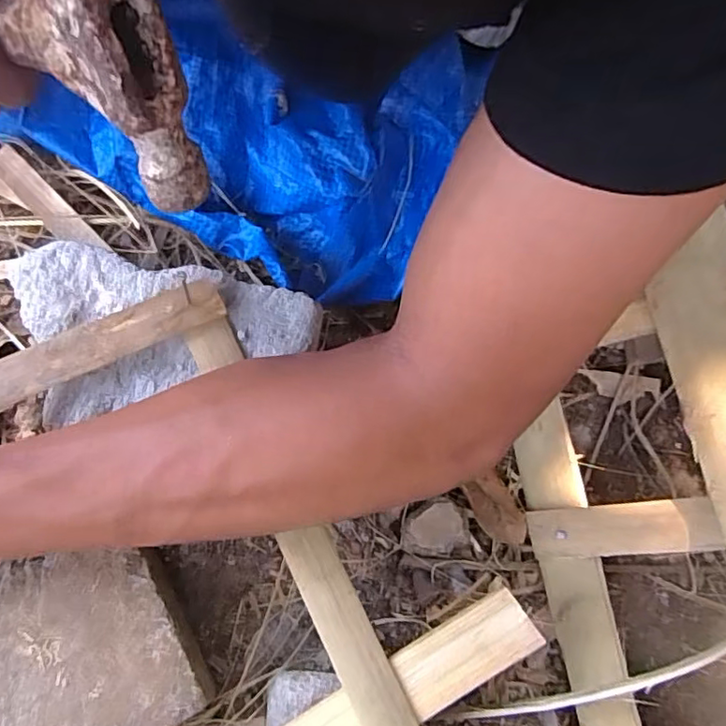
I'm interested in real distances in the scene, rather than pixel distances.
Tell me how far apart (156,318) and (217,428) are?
0.091m

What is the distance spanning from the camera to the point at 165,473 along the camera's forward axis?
21.4cm

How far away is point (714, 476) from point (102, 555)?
291 millimetres

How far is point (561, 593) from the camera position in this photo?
32.2cm

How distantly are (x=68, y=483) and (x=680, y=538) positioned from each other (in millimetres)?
285

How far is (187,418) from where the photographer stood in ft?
0.732

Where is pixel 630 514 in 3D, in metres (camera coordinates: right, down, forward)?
(0.136, 0.081, 0.315)

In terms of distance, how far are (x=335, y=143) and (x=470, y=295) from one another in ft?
0.579

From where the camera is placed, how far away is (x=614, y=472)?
368 mm

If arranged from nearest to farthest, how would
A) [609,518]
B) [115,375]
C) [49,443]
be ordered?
[49,443], [115,375], [609,518]

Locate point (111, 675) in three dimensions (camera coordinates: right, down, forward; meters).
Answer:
(-0.112, 0.140, 0.231)

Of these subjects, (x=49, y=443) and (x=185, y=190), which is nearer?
(x=185, y=190)

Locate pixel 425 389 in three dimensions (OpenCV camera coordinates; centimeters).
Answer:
(2.2, 1.1, 21.9)

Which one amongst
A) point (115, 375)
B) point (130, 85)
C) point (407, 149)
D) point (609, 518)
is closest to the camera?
point (130, 85)

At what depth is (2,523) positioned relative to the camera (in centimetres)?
20.7

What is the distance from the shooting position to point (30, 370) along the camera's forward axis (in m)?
0.261

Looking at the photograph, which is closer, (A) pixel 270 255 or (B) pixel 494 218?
(B) pixel 494 218

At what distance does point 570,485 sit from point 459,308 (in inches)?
7.00

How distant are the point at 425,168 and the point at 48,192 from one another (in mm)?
231

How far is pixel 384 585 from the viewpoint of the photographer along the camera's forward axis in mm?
329

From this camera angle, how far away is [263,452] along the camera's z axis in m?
0.218

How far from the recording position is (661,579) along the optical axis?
0.346 metres

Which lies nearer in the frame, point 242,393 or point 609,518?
point 242,393
